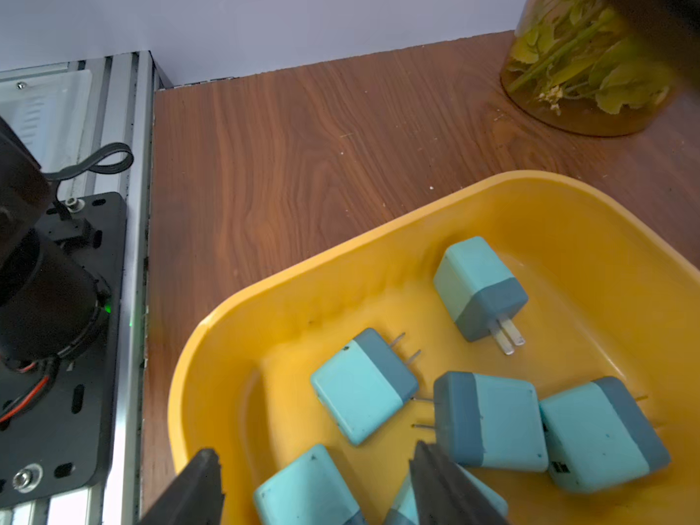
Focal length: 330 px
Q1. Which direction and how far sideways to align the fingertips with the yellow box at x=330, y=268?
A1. Probably 1.2 centimetres to the right.

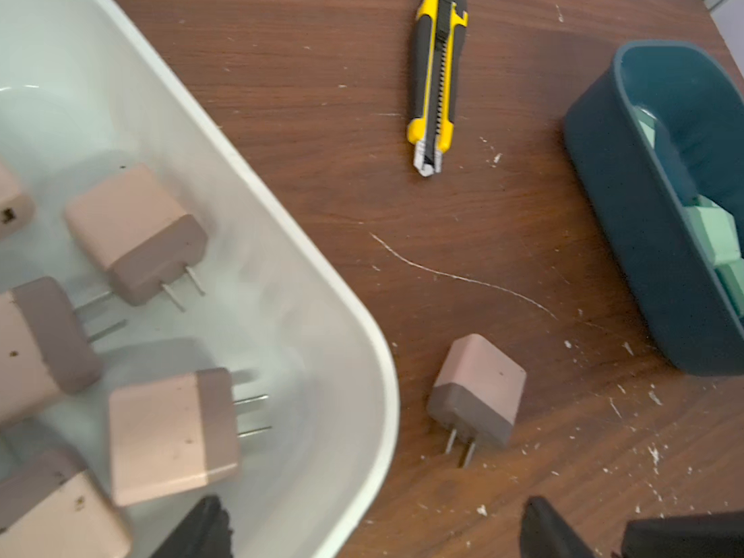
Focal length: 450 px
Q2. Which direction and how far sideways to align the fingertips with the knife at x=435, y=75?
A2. Probably 4.8 centimetres to the right.

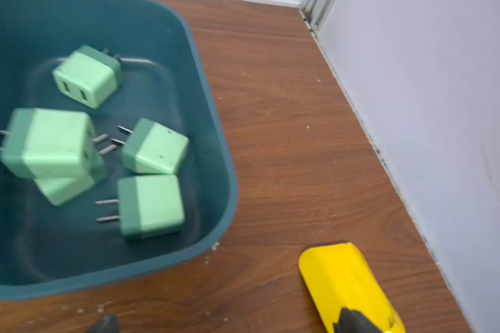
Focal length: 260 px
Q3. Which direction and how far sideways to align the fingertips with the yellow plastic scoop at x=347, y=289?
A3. Probably 10.7 centimetres to the right.

